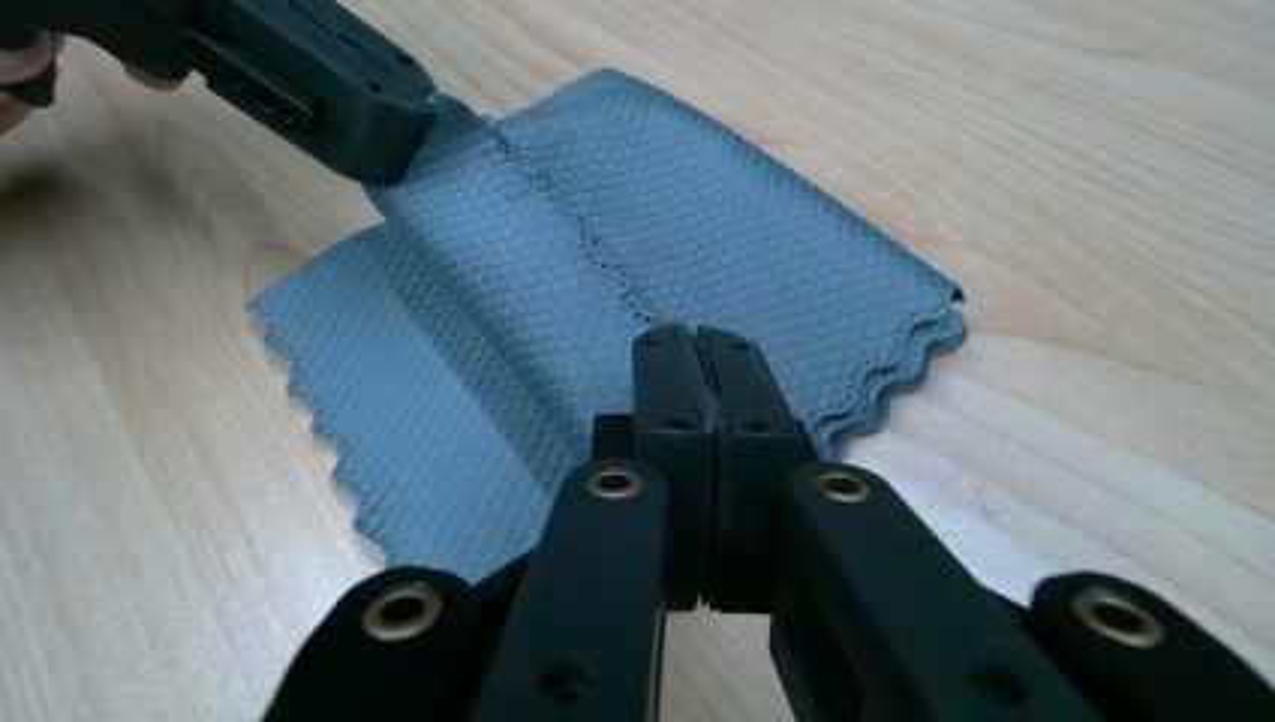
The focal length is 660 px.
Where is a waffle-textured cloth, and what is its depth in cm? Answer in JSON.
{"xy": [596, 221], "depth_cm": 14.1}
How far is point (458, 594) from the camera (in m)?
0.058
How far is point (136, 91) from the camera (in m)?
0.223
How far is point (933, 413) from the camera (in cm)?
13.6
